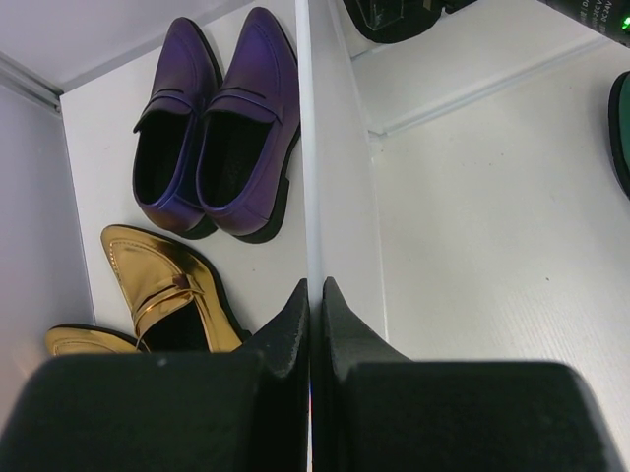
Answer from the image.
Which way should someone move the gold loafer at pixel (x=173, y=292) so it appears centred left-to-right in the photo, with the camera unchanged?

right

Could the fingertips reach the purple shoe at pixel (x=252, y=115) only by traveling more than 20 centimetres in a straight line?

yes

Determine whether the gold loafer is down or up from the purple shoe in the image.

down

